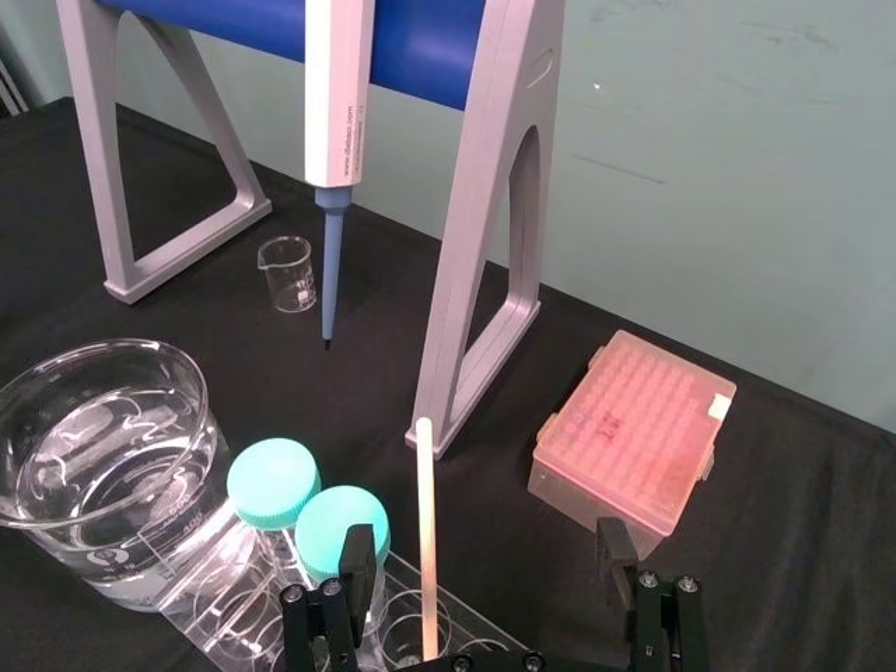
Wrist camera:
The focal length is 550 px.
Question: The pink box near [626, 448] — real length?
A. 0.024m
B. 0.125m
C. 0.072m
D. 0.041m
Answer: B

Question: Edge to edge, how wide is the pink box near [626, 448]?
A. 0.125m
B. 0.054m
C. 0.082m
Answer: C

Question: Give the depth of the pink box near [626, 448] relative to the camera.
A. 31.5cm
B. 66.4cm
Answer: A

